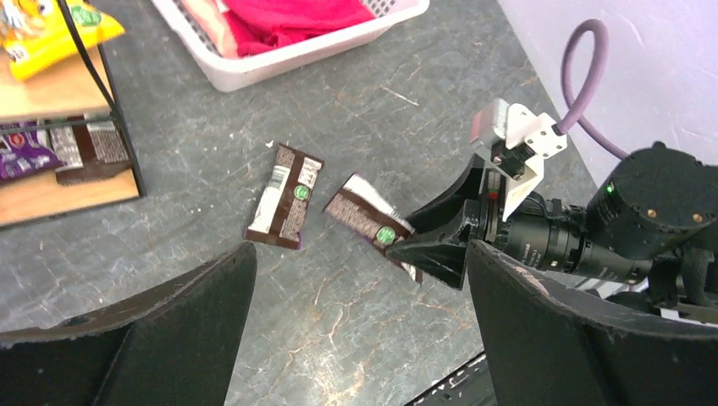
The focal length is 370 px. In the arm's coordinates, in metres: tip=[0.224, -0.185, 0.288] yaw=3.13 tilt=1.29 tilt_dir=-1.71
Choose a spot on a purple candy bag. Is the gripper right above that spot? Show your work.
Purple candy bag: pixel (28, 158)
Where the gripper would land: (255, 313)
Gap right in the picture ~ -0.211 m
Gap up in the picture ~ 0.118 m
Picture right, in the arm's axes = (cos(yaw), sin(yaw)) = (cos(3.13), sin(3.13)) = (-1.000, 0.012)
Picture up, in the arm's axes = (-sin(yaw), cos(yaw)) = (-0.012, -1.000)
Move = gap right * picture right + gap up * picture up = -0.211 * (-1.000, 0.012) + 0.118 * (-0.012, -1.000) = (0.210, -0.121) m
New position = tip + move = (0.224, -0.185) + (0.210, -0.121) = (0.434, -0.306) m
Length of the move = sqrt(0.210**2 + (-0.121)**2) = 0.242 m
Lined up (within 0.02 m)? 0.242 >= 0.02, so no
